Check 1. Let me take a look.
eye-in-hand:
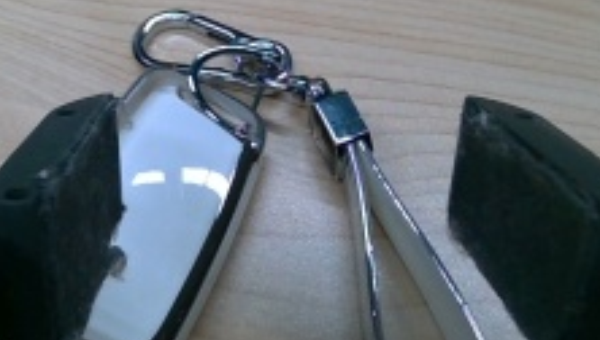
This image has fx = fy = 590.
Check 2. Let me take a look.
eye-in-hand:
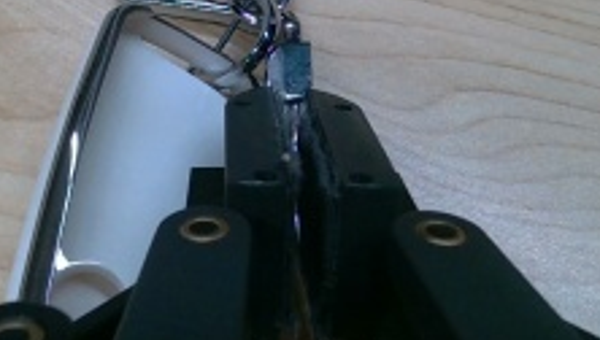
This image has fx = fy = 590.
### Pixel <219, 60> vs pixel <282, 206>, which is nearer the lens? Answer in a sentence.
In this photo, of pixel <219, 60> and pixel <282, 206>, the one closer to the camera is pixel <282, 206>.

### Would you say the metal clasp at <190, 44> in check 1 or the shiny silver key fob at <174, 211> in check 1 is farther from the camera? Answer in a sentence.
Ranking the metal clasp at <190, 44> in check 1 and the shiny silver key fob at <174, 211> in check 1 by depth, the farther comes out as the metal clasp.

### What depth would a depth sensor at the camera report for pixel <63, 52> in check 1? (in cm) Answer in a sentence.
From where the picture was taken, pixel <63, 52> in check 1 is about 16.1 cm away.

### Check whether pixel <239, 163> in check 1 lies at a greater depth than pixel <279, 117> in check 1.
No

